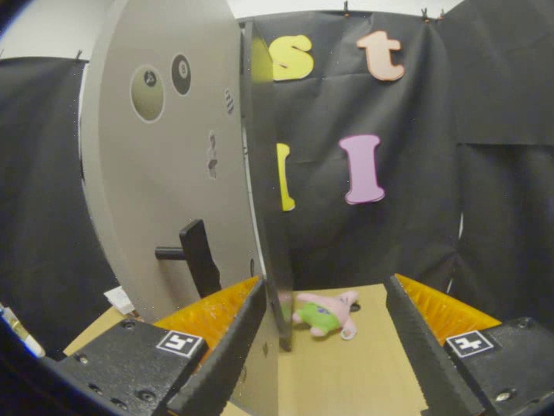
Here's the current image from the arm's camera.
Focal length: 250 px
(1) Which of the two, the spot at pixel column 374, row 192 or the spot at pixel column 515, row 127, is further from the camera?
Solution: The spot at pixel column 374, row 192 is farther.
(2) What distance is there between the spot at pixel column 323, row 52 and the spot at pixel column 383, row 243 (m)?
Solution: Roughly 1.074 m in a straight line.
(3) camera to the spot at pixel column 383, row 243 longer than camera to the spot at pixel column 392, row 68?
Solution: yes
